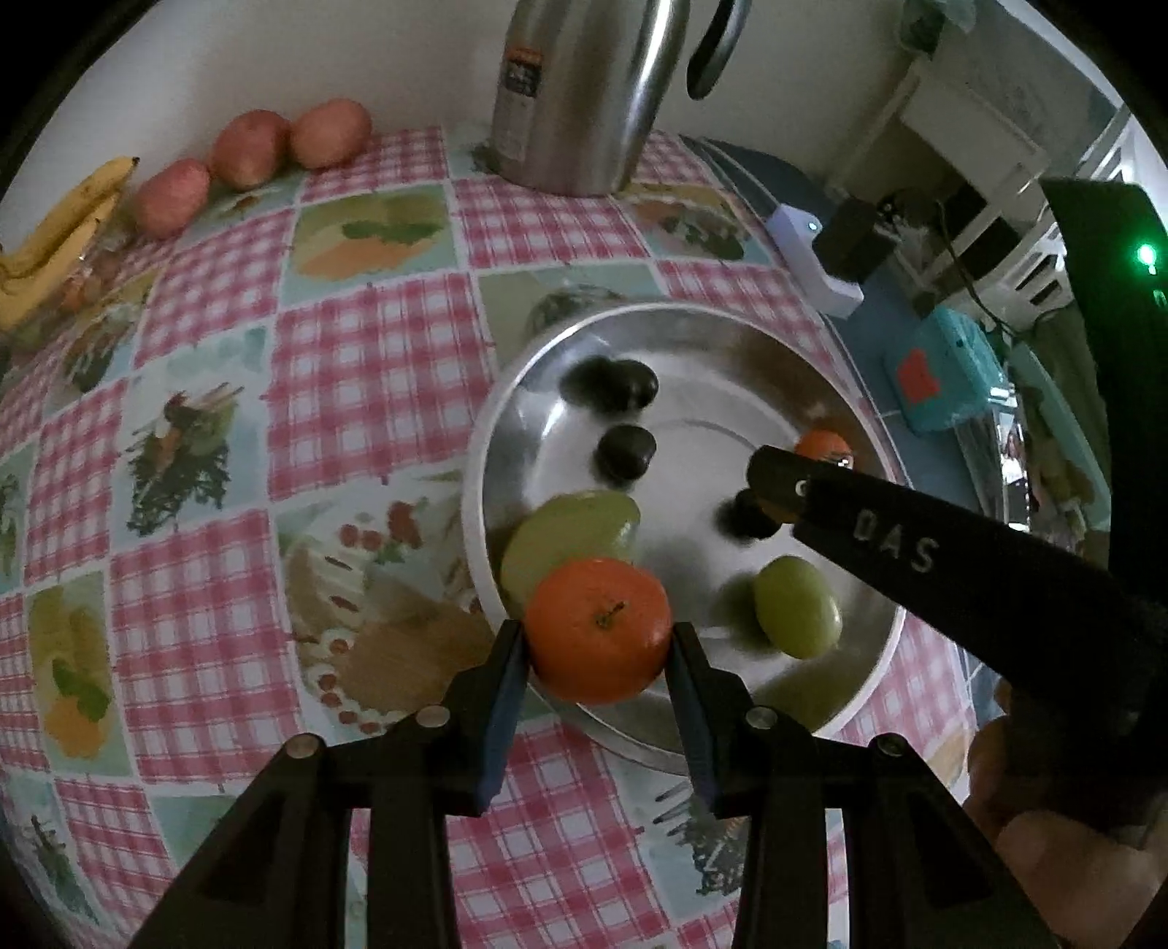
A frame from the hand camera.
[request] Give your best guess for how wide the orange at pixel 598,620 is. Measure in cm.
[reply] 3.7 cm
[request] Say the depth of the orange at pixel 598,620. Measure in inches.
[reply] 4.2 in
